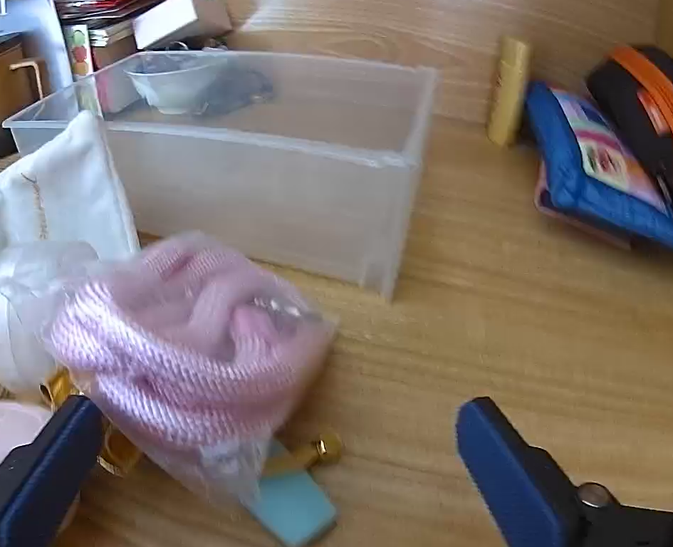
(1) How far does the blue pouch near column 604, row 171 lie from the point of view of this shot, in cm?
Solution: The depth is 24.0 cm.
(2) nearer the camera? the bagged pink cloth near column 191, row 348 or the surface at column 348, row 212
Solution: The bagged pink cloth near column 191, row 348, it seems.
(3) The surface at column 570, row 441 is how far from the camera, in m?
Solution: I'd say 0.165 m.
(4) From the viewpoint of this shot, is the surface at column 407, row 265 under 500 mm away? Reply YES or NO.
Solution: YES.
